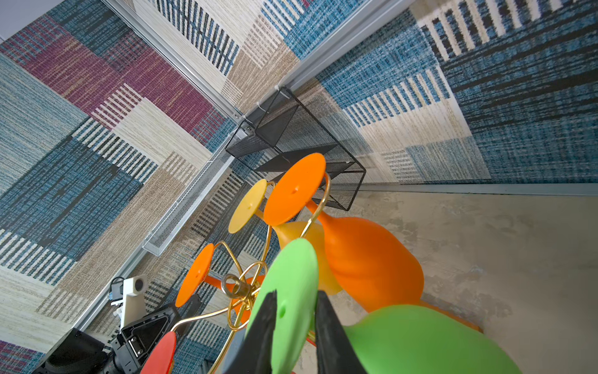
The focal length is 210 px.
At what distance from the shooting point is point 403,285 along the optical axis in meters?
0.203

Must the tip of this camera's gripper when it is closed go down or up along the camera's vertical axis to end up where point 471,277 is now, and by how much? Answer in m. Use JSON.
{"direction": "down", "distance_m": 0.091}

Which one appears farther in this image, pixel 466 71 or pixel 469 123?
pixel 469 123

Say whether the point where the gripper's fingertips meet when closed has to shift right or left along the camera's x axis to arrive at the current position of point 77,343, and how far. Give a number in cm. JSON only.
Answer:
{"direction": "left", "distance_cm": 35.2}

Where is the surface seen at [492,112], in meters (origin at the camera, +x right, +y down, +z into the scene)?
(0.308, -0.106, 0.328)

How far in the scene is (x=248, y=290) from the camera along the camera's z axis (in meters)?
0.190

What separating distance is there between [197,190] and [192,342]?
507 mm

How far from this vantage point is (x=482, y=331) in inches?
11.61

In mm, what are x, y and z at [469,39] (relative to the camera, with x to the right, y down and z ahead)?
(230, -179, 276)

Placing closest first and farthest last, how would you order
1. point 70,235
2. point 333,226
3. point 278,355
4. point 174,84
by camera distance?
point 278,355, point 333,226, point 70,235, point 174,84

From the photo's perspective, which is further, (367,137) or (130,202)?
(130,202)

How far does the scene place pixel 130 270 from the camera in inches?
25.09

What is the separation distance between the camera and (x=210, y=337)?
2.540 feet

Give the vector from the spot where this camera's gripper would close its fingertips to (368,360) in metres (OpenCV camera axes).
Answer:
(0.035, 0.028, 0.006)

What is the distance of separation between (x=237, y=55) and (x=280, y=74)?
12.7 centimetres

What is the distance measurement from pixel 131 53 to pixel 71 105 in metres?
0.221

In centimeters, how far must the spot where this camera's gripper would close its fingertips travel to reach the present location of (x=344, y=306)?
45.0

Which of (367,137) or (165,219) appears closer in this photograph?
(367,137)

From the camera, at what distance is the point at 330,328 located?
71mm

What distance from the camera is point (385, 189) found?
0.600 metres

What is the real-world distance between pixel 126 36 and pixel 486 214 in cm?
102.4

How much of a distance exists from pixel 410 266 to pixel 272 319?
186 millimetres

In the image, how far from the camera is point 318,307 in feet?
0.276

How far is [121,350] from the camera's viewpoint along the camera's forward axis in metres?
0.341

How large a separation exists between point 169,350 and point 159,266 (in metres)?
0.604

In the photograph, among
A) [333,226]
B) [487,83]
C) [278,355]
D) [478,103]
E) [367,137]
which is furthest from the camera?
[367,137]

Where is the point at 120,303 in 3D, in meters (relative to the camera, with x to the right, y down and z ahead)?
(-0.307, 0.193, 0.366)
